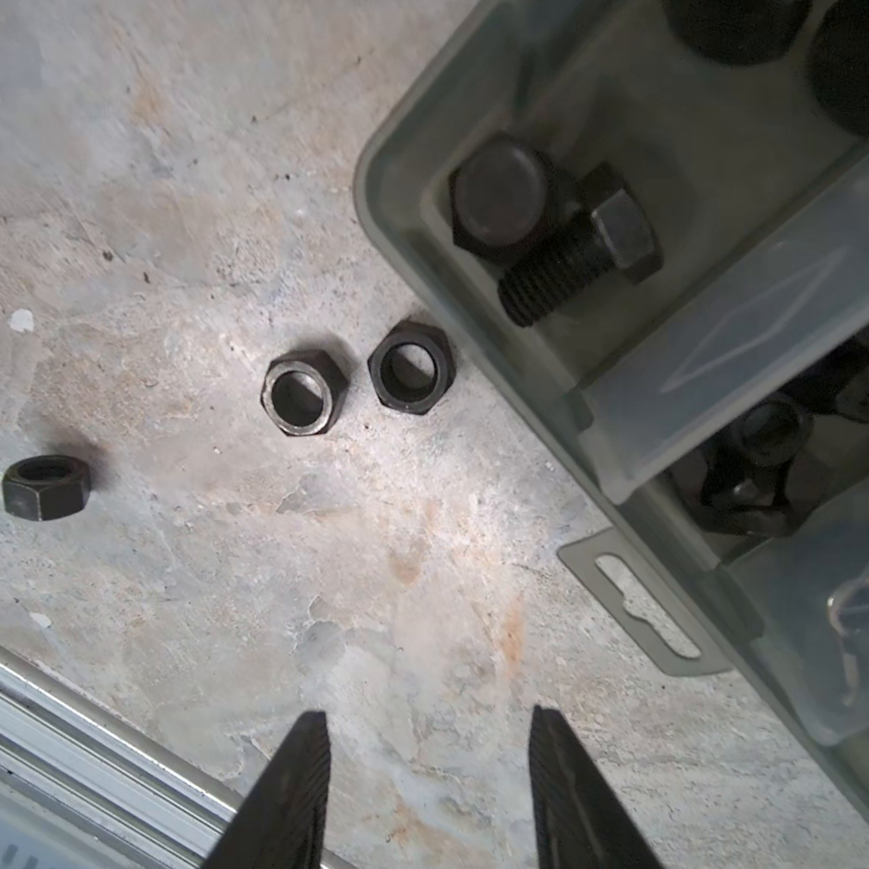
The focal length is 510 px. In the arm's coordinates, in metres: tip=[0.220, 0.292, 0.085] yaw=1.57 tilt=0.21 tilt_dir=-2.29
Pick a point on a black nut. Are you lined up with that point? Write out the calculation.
Black nut: at (47, 482)
Where the gripper would land: (459, 539)
Offset right in the picture: about -0.125 m
Offset up in the picture: about 0.019 m
Picture right, in the arm's axes = (cos(yaw), sin(yaw)) = (cos(1.57), sin(1.57)) = (0.001, 1.000)
Picture up, in the arm's axes = (-sin(yaw), cos(yaw)) = (-1.000, 0.001)
Move = offset right * picture right + offset up * picture up = -0.125 * (0.001, 1.000) + 0.019 * (-1.000, 0.001) = (-0.019, -0.125) m
New position = tip + move = (0.220, 0.292) + (-0.019, -0.125) = (0.201, 0.167) m
Distance to move = sqrt((-0.019)^2 + (-0.125)^2) = 0.126 m
Lined up (within 0.02 m)? 0.126 >= 0.02, so no
